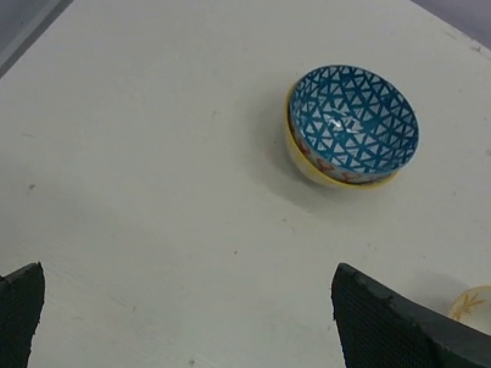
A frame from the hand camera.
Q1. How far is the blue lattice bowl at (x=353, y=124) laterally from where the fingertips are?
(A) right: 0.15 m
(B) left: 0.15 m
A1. (A)

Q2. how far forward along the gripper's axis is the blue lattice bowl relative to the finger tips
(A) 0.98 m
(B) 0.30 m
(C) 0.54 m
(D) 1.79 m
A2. (B)

